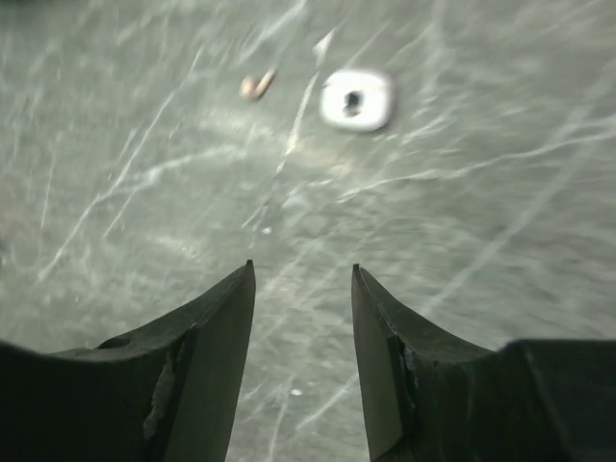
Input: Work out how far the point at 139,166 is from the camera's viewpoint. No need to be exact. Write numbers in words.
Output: Thirty-five centimetres
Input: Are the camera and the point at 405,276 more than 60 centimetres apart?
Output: Nope
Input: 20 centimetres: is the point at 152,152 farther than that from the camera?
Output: Yep
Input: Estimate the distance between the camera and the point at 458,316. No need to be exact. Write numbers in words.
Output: Thirty centimetres
